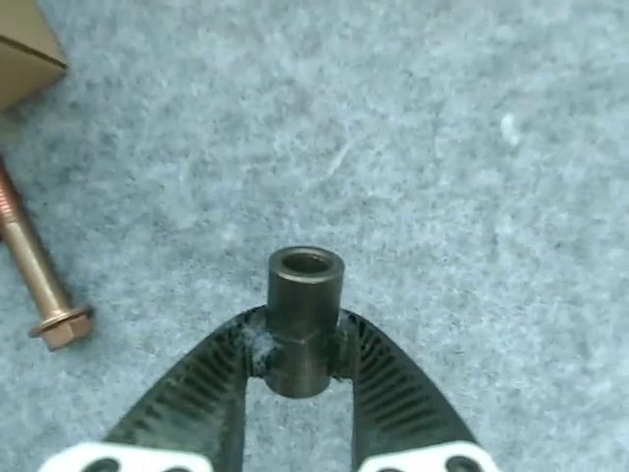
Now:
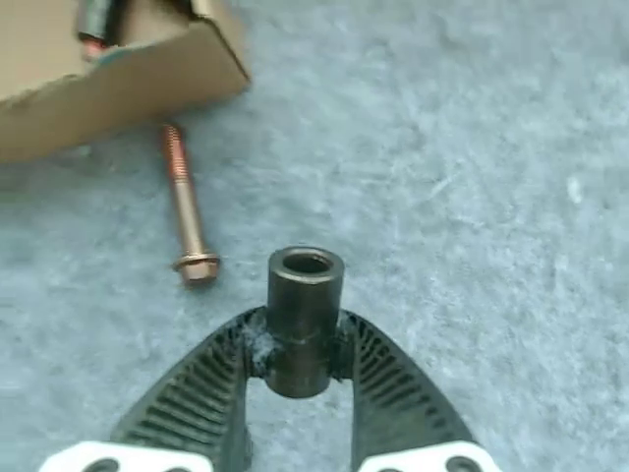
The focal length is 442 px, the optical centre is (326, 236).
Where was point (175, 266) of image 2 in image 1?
[35, 333]
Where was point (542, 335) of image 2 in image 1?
[490, 315]
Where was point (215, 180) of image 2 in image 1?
[56, 206]
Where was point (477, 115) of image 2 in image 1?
[368, 48]
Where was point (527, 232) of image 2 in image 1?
[456, 194]
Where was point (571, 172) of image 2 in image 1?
[502, 101]
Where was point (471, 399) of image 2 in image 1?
hidden
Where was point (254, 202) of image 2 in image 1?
[111, 224]
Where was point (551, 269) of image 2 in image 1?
[492, 235]
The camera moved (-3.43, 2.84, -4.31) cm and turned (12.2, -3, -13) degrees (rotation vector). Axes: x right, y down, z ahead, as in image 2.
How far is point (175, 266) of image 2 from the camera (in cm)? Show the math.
Same point in image 1: (35, 333)
Lens distortion: small
Corrected for the turn = (35, 333) rotated by (-12.2, 3, 13) degrees = (27, 363)
Disparity in x = 27 − 175 = -148 px
Pixels from centre = 27 − 326 = -299 px
Depth = (focal length × move right − pixels from centre × move ahead) / disparity = (442 × (-3.43) − (-299) × (-4.31)) / (-148) = (-1516.06 − 1288.69) / (-148) = -2804.75 / (-148) = 19.0 cm
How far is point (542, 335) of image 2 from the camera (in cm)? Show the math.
Same point in image 1: (490, 315)
Lens distortion: small
Corrected for the turn = (490, 315) rotated by (-12.2, 3, 13) degrees = (495, 462)
Disparity in y = 462 − 335 = 127 px
Pixels from centre = 462 − 236 = 226 px
Depth = (focal length × move down − pixels from centre × move ahead) / disparity = (442 × 2.84 − 226 × (-4.31)) / 127 = (1255.28 − (-974.06)) / 127 = 2229.34 / 127 = 17.6 cm
